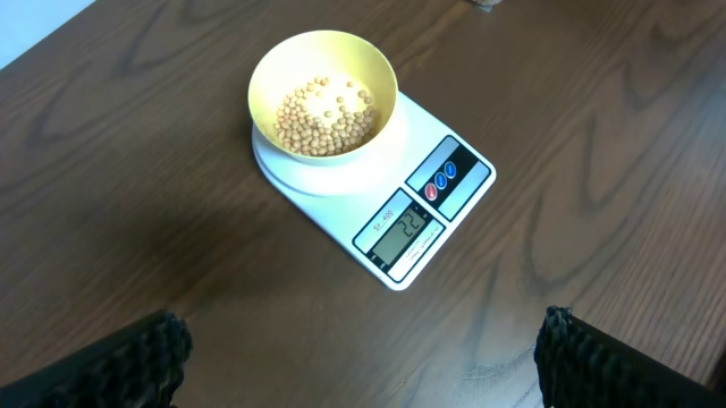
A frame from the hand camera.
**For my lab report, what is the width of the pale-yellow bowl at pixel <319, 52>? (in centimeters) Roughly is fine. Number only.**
12

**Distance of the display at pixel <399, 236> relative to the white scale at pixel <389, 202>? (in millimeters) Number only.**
32

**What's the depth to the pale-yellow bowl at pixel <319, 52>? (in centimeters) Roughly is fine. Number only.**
32

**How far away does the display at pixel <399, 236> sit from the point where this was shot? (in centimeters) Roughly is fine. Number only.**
32

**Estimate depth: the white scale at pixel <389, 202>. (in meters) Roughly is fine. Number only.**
0.33

